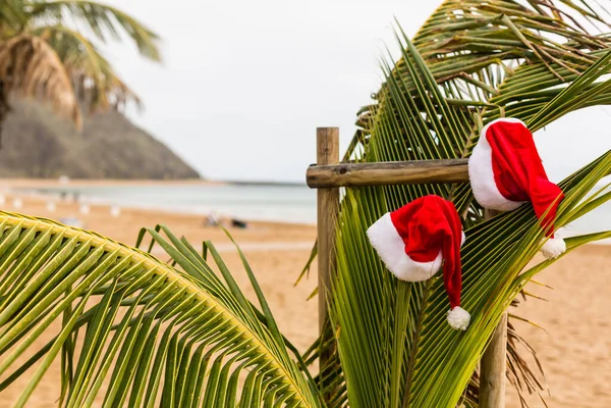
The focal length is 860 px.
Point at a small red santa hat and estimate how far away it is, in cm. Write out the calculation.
Pixel: (514, 176)
Edges: (484, 126), (561, 253)
Apparent size = √((561 − 484)² + (253 − 126)²) = 149 px
Physical size ≈ 43.0 cm
Distance from the camera = focal length × physical size / apparent size = 860 × 43.0 / 149 = 248.2 cm
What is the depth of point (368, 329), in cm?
255.2
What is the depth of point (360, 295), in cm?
256.9
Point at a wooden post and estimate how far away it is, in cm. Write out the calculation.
Pixel: (326, 230)
Edges: (322, 366), (328, 128)
Apparent size = √((328 − 322)² + (366 − 128)²) = 238 px
Physical size ≈ 74.5 cm
Distance from the camera = focal length × physical size / apparent size = 860 × 74.5 / 238 = 269.2 cm
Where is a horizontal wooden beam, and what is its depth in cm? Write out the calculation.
Pixel: (387, 173)
Edges: (306, 175), (466, 169)
Apparent size = √((466 − 306)² + (175 − 169)²) = 160 px
Physical size ≈ 48.4 cm
Distance from the camera = focal length × physical size / apparent size = 860 × 48.4 / 160 = 260.1 cm
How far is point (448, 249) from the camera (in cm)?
244.5
